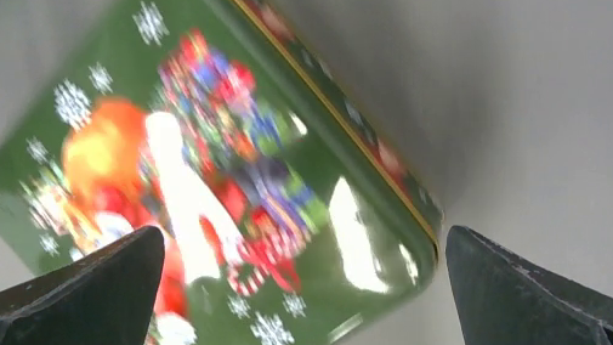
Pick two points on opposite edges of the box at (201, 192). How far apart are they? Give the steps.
Physical size ≈ 16.3 cm
Edge pixels: (76, 50), (333, 342)
Size in the image = √((333 − 76)² + (342 − 50)²) = 389 px
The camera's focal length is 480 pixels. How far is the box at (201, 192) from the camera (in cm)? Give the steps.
Distance from the camera = focal length × physical size ÷ size in the image = 480 × 16.3 ÷ 389 = 20.1 cm
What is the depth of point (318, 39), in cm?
23.1
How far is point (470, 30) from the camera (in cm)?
20.9
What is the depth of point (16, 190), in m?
0.225
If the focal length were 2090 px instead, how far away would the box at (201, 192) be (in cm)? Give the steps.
Distance from the camera = focal length × physical size ÷ size in the image = 2090 × 16.3 ÷ 389 = 87.6 cm
